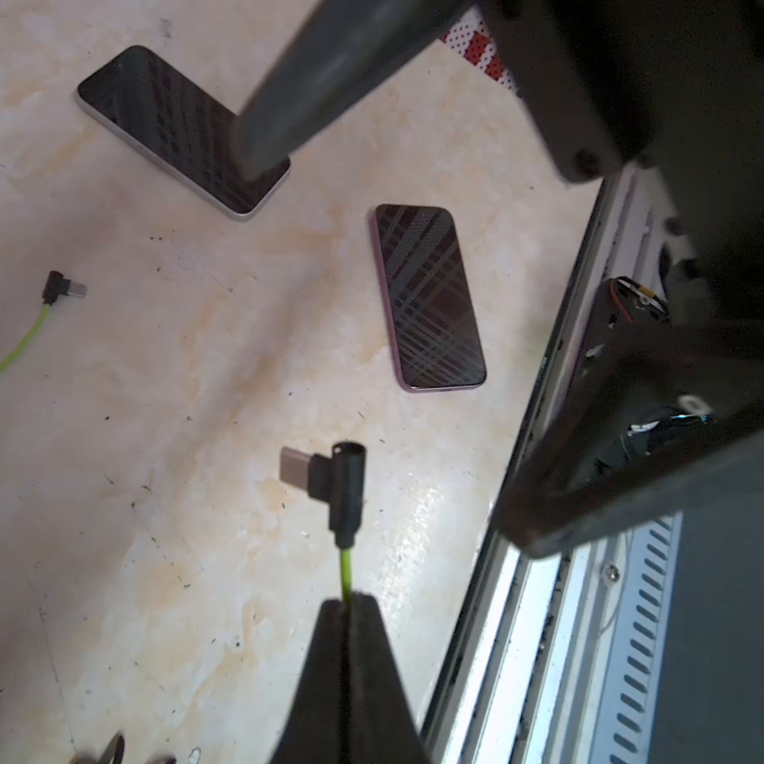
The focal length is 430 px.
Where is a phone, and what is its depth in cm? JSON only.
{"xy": [137, 93], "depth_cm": 32.0}
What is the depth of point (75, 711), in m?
0.205
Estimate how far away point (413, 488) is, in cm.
28.6
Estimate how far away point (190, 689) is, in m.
0.220
